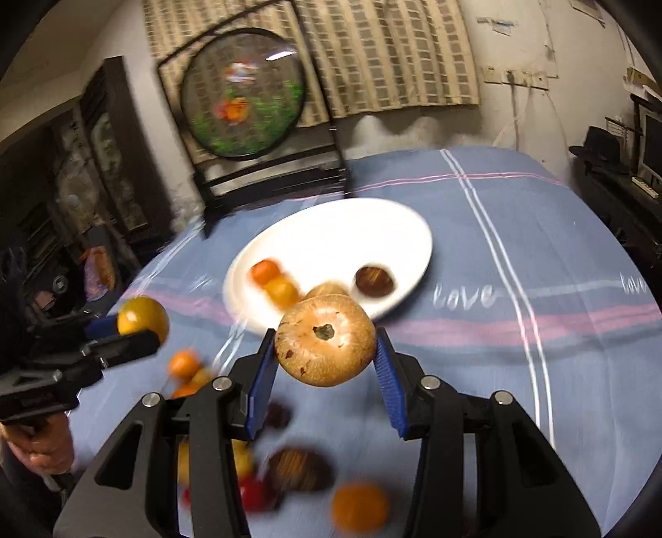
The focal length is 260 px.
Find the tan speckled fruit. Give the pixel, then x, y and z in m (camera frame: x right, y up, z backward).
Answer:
(326, 340), at (-0.001, -0.029, -0.101)

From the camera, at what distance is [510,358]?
6.30 inches

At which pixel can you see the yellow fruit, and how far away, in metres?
(143, 317), 0.125 metres

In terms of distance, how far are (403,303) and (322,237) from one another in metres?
0.176

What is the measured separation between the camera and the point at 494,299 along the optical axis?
0.208 meters

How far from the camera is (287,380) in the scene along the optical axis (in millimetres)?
216

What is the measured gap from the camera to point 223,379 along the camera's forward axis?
7.6 cm

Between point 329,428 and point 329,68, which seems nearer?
point 329,428

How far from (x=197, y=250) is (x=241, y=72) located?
1.252 ft

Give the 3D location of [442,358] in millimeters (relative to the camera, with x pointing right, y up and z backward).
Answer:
(94, -72, -186)

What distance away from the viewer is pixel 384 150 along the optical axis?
101.7 centimetres

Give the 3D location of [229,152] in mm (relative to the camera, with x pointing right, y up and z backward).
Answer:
(-215, 257, -485)

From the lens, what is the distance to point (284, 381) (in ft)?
0.711

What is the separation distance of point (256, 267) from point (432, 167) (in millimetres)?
399

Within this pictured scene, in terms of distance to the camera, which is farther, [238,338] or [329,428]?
[238,338]

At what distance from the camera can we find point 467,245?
0.901 feet

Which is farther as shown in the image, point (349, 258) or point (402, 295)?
point (349, 258)

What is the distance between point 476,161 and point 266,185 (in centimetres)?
46.3

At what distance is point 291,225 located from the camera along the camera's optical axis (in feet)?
1.299
